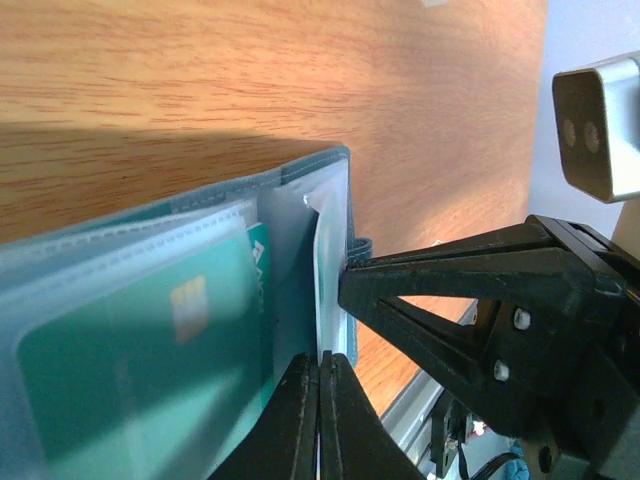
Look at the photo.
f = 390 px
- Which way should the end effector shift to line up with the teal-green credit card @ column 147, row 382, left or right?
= left
